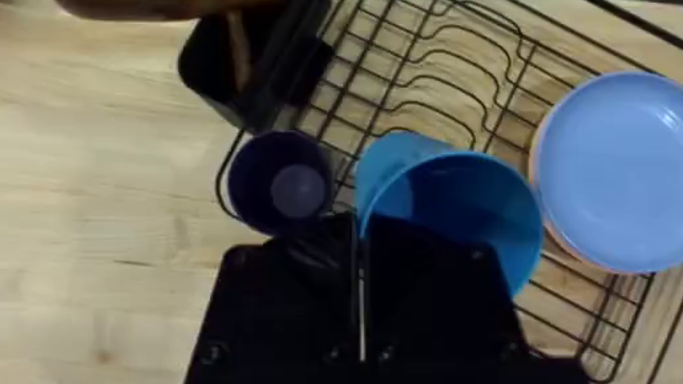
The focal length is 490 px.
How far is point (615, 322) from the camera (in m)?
0.464
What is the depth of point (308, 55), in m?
0.432
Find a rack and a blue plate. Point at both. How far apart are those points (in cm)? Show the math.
Rack: at (459, 61), depth ≈ 49.0 cm
Blue plate: at (633, 170), depth ≈ 45.3 cm
Gap across the image ≈ 19.0 cm
Depth gap = 49.0 - 45.3 = 3.7 cm
Total distance = √(gap across the image² + depth gap²) = √(19.0² + 3.7²) = 19.4 cm
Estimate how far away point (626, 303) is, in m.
0.468
